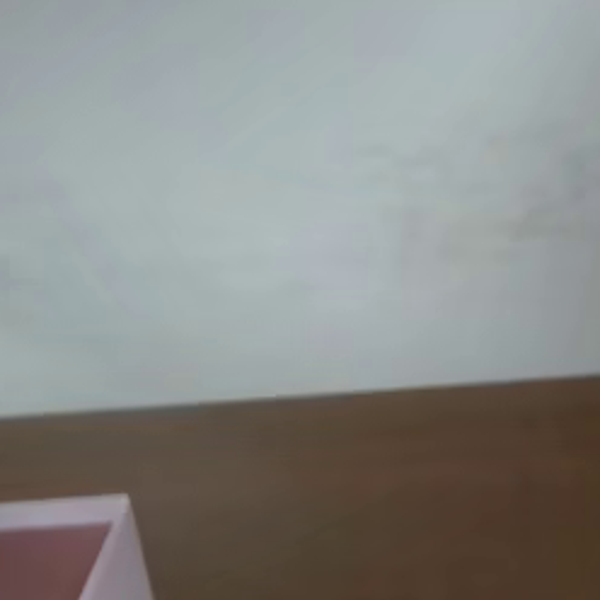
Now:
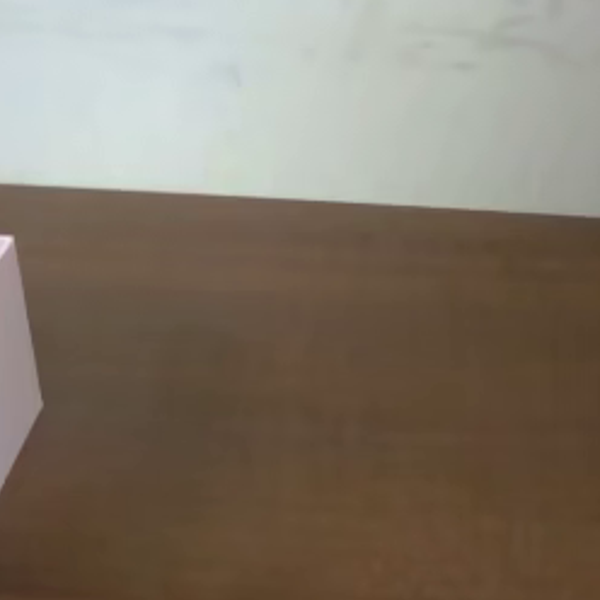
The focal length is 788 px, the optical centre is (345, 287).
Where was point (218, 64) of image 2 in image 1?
[284, 284]
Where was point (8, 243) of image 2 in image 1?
[125, 500]
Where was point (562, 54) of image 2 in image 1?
[594, 232]
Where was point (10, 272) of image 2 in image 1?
[129, 524]
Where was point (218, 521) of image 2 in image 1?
out of view
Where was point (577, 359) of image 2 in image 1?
out of view
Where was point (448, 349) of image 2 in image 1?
[531, 535]
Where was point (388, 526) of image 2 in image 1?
out of view
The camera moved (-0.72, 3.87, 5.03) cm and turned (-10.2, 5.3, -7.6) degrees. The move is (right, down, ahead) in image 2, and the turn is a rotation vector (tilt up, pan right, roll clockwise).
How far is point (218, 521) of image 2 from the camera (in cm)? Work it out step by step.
Match in image 1: out of view, so can't triangulate
Depth: about 33.1 cm
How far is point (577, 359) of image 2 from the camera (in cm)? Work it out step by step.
Match in image 1: out of view, so can't triangulate
Depth: about 45.6 cm
